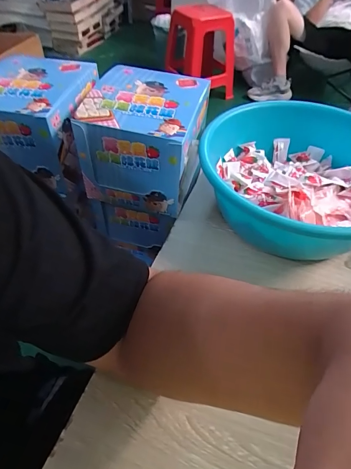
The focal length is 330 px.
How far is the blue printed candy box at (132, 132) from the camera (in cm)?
49.3
